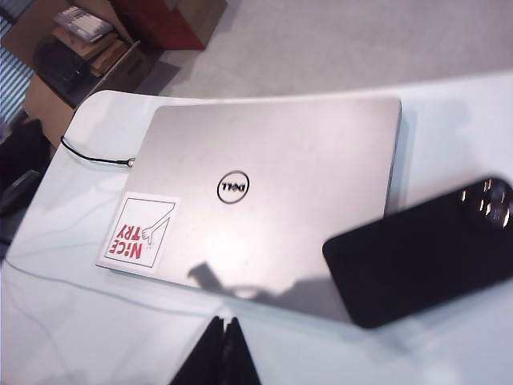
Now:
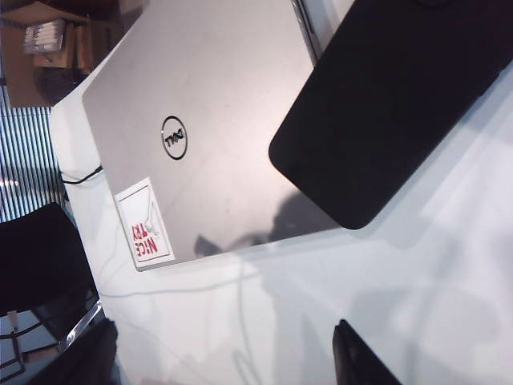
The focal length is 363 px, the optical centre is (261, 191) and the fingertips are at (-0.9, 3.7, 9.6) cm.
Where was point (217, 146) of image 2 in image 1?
[272, 216]
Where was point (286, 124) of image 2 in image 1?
[352, 234]
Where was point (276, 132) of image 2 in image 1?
[341, 235]
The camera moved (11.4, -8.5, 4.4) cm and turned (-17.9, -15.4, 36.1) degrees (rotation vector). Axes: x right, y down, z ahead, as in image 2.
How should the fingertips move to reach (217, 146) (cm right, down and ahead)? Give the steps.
In image 1: (272, 216)
Lens distortion: small
Without the rotation = (272, 216) rotated by (17.9, 15.4, -36.1) degrees = (346, 62)
Shift in x = 346 - 217 = 129 px
Pixels from centre = 346 - 261 = 85 px
Depth = (focal length · move right - pixels from centre · move ahead) / shift = (363 · 11.4 - 85 · 4.4) / 129 = (4138.2 - 374) / 129 = 3764.2 / 129 = 29.2 cm
Right of the camera = (x - centre x) · depth / focal length = (217 - 261) · 29.2 / 363 = -3.5 cm
Down from the camera = (y - centre y) · depth / focal length = (146 - 191) · 29.2 / 363 = -3.6 cm
Offset = (right, down, depth) - fingertips = (-3.5, -3.6, 29.2) - (-0.9, 3.7, 9.6) = (-2.6, -7.3, 19.6) cm
Would the fingertips close on that exact spot? no
